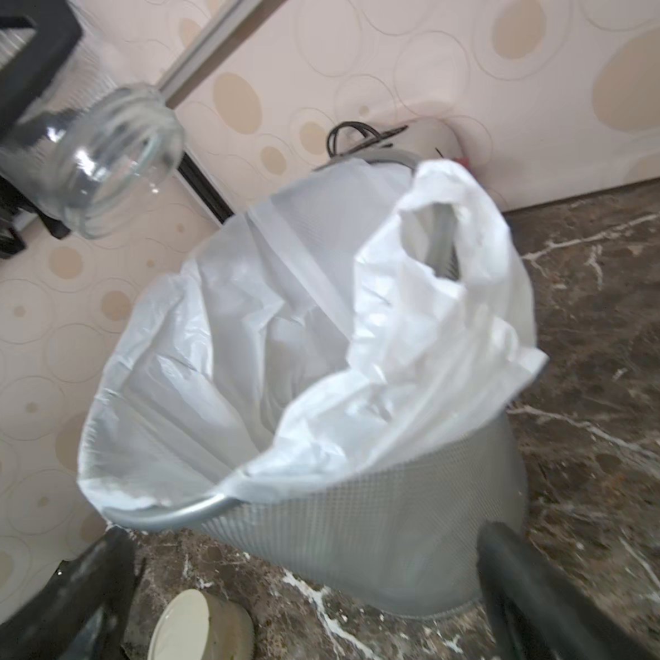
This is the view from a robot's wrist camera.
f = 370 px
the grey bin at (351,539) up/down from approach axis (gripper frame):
0.103 metres down
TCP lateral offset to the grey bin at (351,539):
0.024 metres right
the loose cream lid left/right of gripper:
left
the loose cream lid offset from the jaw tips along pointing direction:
0.131 metres
